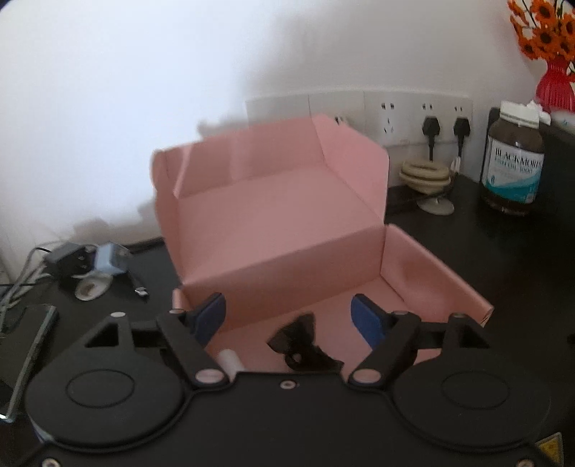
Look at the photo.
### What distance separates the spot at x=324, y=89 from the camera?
Approx. 33.0 centimeters

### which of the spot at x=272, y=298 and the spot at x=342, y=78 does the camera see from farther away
The spot at x=342, y=78

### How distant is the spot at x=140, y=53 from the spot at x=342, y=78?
Approx. 27.5 centimeters

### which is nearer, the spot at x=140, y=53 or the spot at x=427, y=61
The spot at x=140, y=53

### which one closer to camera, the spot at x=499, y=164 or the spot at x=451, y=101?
The spot at x=499, y=164

